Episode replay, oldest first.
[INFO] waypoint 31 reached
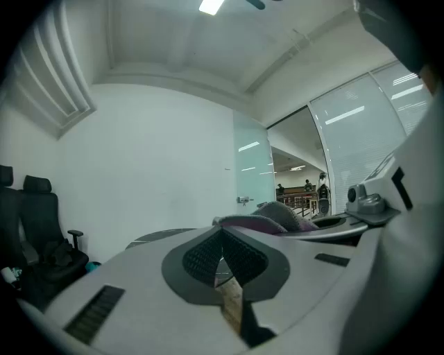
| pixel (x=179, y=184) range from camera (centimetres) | 110 |
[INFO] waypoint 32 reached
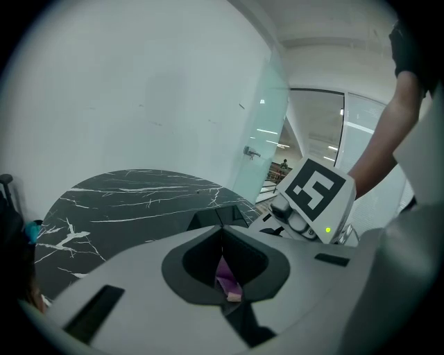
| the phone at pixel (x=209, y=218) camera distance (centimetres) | 20 |
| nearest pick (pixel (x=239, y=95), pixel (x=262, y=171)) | pixel (x=239, y=95) |
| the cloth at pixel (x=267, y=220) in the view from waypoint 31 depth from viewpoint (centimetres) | 11 |
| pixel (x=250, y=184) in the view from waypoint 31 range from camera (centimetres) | 155 |
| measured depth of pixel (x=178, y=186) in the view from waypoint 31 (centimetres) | 109 |
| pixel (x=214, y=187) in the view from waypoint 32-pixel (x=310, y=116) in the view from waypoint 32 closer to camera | pixel (x=214, y=187) in the view from waypoint 32 |
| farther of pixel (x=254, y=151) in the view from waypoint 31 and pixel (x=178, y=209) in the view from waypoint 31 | pixel (x=254, y=151) in the view from waypoint 31 |
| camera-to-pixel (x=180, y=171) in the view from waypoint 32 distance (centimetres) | 75 |
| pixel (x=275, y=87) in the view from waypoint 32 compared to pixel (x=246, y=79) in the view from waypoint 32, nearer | pixel (x=246, y=79) in the view from waypoint 32 |
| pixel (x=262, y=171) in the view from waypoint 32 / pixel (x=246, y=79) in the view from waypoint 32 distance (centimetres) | 120 |
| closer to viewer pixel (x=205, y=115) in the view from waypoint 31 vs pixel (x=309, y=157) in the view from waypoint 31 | pixel (x=205, y=115) in the view from waypoint 31 |
